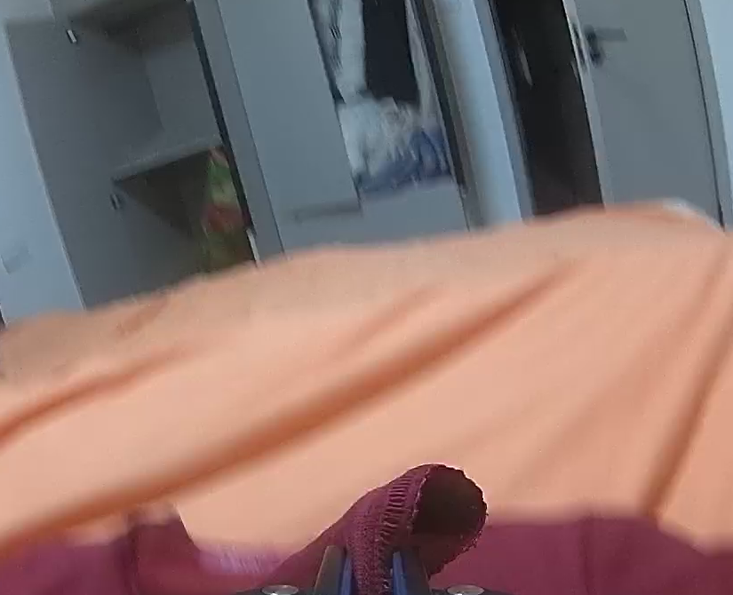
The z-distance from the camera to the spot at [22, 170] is 251 centimetres.
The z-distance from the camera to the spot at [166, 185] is 342 centimetres.
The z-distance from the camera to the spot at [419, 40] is 263 centimetres.
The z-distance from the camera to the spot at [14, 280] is 240 centimetres.
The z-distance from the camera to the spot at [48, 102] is 270 centimetres.
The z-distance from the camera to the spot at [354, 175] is 274 centimetres.
